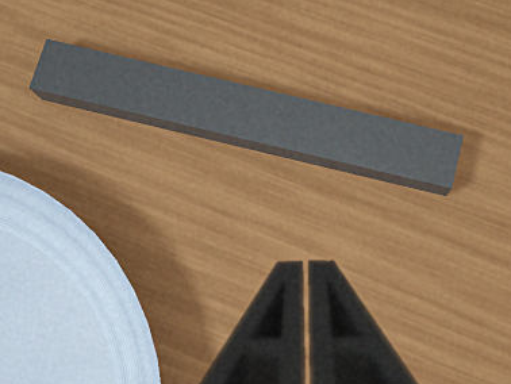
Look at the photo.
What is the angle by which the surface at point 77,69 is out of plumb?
90 degrees

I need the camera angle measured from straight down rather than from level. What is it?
17 degrees

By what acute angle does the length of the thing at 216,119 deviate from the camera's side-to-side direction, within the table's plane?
16 degrees

